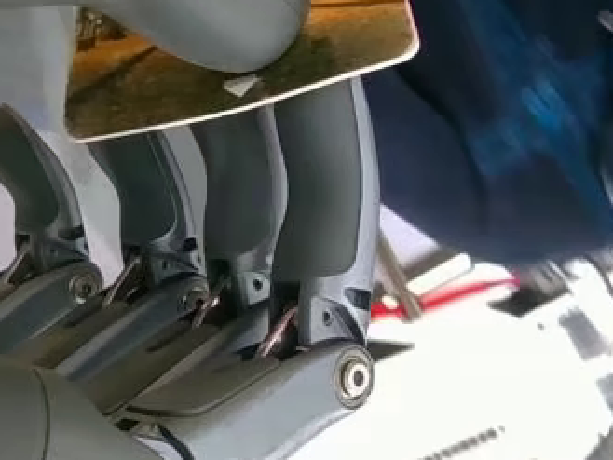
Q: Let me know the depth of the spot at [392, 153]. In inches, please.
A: Roughly 22.5 in
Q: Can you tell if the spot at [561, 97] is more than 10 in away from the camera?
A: Yes
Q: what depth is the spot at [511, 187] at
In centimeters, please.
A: Roughly 58.2 cm
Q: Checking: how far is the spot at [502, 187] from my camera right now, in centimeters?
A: Roughly 58.1 cm
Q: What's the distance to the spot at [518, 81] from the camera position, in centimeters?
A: Roughly 58.6 cm
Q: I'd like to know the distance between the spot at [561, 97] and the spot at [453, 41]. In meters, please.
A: Roughly 0.089 m
